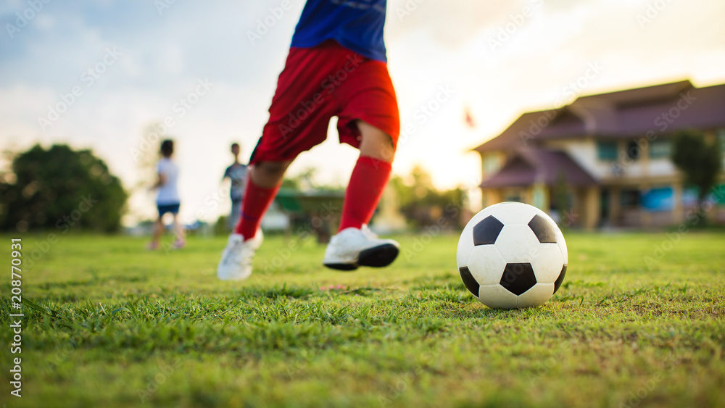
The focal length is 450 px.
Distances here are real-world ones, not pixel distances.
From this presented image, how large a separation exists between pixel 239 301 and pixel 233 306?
17 cm

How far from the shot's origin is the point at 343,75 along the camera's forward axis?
2.81m

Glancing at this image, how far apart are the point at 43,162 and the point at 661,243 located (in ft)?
133

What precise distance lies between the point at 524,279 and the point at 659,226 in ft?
80.1

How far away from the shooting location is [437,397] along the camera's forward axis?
107cm

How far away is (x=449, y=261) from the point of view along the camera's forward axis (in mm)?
5398

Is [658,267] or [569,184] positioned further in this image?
[569,184]

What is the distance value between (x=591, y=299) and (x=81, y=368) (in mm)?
2242

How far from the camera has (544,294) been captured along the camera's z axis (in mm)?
2125

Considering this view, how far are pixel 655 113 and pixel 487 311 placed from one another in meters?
27.0

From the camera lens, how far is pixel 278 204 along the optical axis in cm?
2303

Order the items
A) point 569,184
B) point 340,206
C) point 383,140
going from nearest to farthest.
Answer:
1. point 383,140
2. point 340,206
3. point 569,184

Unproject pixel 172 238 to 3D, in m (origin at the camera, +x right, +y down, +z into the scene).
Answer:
(-6.69, 1.20, 15.91)

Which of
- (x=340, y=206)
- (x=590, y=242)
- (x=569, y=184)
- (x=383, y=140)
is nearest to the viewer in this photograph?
(x=383, y=140)

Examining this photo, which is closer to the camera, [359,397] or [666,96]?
[359,397]

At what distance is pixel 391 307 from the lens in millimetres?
2133

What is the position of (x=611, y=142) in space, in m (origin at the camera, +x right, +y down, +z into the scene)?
(13.31, -3.29, 24.19)

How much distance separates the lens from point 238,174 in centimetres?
862

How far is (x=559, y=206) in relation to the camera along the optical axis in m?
21.0

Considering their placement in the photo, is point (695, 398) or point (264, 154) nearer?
point (695, 398)

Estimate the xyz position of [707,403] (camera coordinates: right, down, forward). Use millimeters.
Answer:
(766, 443, 1006)

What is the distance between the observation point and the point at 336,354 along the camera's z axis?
1.38 meters

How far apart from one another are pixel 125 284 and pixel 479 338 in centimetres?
287
